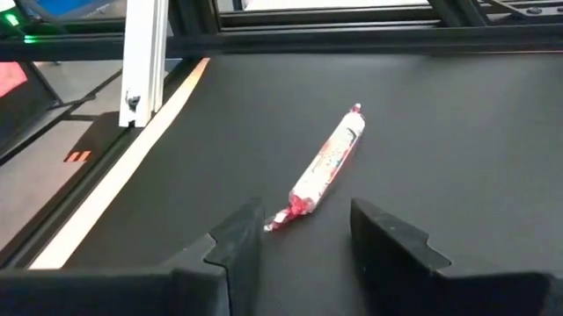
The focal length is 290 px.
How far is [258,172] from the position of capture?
14.3 centimetres

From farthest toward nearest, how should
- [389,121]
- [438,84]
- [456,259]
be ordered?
1. [438,84]
2. [389,121]
3. [456,259]

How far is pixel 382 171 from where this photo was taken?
0.444ft

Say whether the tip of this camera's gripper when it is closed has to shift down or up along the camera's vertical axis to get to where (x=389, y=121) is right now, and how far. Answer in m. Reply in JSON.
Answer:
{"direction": "up", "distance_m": 0.040}

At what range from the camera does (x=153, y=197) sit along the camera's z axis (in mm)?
136

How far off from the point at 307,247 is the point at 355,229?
0.02m

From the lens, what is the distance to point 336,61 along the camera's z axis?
0.22 meters

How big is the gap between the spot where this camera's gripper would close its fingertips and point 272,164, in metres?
0.04

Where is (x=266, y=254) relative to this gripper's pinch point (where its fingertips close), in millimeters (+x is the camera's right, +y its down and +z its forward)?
(-17, 18, 1)

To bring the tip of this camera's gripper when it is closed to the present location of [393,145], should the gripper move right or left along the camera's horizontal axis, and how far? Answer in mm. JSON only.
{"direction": "right", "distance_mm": 47}

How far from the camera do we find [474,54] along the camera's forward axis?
8.29 inches

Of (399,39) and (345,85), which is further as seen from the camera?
(399,39)

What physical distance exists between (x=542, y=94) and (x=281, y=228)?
175 mm

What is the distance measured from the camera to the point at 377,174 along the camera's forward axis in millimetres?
135

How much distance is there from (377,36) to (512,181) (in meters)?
0.15

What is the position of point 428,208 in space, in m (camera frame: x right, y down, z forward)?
(0.061, 0.021, 0.118)

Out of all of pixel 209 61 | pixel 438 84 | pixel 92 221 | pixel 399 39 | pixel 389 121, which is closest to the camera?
pixel 92 221

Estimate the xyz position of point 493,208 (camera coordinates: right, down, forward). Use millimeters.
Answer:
(86, 20, 115)

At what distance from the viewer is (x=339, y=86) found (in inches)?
7.66

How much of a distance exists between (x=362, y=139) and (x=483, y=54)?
0.450 feet

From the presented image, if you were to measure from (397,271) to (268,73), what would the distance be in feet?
0.59

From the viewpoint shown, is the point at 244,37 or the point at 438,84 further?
the point at 244,37

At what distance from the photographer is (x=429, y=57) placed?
0.701ft

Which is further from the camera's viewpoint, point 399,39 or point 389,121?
point 399,39

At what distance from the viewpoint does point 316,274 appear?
0.337 ft

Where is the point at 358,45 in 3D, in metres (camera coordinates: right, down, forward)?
(0.062, -0.093, 0.232)

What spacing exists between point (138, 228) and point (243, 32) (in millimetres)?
195
